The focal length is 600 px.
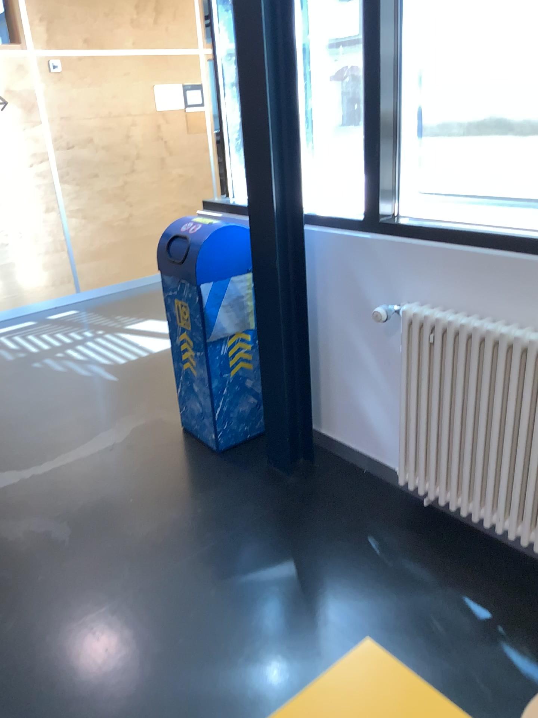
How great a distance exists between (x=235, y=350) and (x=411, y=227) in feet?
3.39

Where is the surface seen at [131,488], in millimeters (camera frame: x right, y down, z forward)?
(-610, 613, 2676)

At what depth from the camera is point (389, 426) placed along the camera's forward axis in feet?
8.11

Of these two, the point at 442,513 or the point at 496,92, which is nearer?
the point at 496,92

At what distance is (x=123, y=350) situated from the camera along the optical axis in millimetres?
4352

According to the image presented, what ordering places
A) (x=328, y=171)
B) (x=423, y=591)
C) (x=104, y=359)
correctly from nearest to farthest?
(x=423, y=591) < (x=328, y=171) < (x=104, y=359)

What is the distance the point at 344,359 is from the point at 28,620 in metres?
1.55

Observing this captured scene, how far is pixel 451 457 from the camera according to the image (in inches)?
85.0

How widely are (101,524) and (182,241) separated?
1.24m

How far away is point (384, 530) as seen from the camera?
2305 millimetres

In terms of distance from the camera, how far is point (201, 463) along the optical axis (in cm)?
285

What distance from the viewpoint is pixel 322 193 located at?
2.39 meters

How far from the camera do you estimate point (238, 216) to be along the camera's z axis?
2.93 m

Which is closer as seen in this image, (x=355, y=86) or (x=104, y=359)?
(x=355, y=86)

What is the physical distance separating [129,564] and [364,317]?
51.8 inches

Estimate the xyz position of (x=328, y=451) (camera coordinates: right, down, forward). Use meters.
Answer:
(0.29, 0.48, 2.84)

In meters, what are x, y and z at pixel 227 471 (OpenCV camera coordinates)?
(-0.19, 0.56, 2.77)

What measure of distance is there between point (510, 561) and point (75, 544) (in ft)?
5.35

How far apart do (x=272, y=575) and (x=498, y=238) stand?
1384 mm

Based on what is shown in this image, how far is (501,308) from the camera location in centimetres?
193

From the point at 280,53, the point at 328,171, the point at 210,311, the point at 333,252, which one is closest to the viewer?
the point at 280,53

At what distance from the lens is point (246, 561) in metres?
2.19
